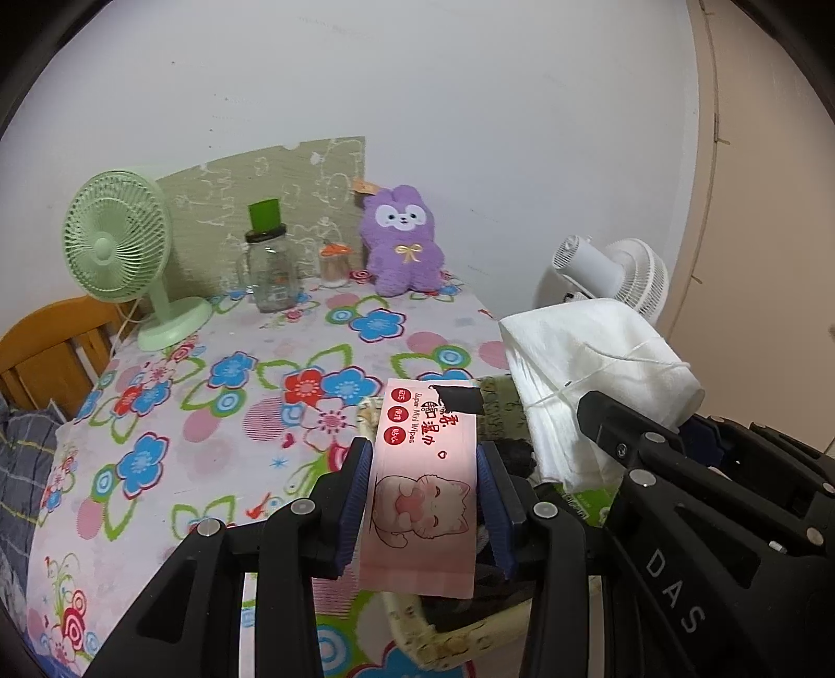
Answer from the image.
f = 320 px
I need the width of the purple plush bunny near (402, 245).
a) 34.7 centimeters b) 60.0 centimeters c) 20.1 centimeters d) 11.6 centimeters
d
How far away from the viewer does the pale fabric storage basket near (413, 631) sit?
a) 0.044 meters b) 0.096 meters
b
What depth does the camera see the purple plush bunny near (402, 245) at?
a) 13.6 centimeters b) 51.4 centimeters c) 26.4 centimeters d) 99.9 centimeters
b
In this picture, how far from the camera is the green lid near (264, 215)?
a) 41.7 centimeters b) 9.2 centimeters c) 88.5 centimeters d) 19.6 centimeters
a
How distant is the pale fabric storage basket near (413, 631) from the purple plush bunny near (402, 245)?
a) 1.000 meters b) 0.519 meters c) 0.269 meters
b
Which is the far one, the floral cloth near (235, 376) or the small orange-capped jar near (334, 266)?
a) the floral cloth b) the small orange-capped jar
b
